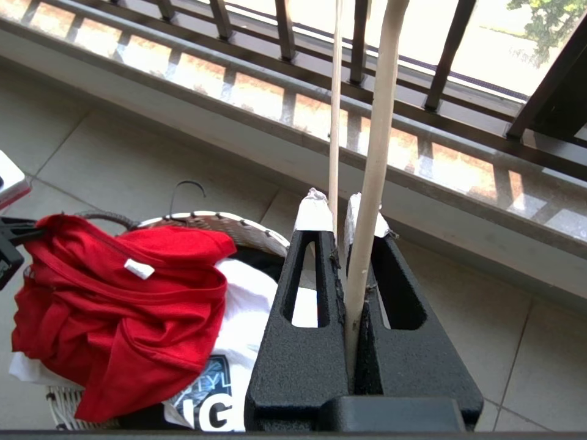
**How much more distant from the viewpoint is the point at (170, 32) than the point at (37, 329)?
(A) 0.290 m
(B) 0.539 m**
(A)

**What is the Euclidean distance between the point at (170, 32) and the point at (37, 329)?
(A) 0.914 m
(B) 0.553 m**
(B)

**Depth estimate for the point at (277, 32), please.
(A) 0.677 m
(B) 1.078 m**
(A)

**Guess how far the point at (502, 263) is from the lens.
(A) 0.736 m
(B) 0.153 m
(C) 0.335 m**
(A)

**How far away from the viewer does the point at (110, 294) sit?
(A) 0.695 m
(B) 0.442 m
(C) 1.092 m**
(B)

